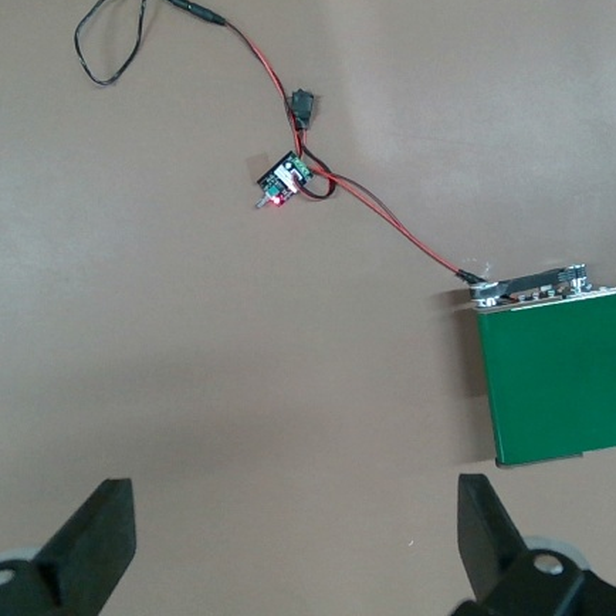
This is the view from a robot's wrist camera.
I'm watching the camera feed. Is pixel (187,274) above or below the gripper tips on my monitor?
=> above
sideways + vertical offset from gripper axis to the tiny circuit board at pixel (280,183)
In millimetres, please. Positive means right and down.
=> [-45, -127]
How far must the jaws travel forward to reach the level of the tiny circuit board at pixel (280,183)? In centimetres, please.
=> 41.1
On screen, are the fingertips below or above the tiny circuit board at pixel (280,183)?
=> below
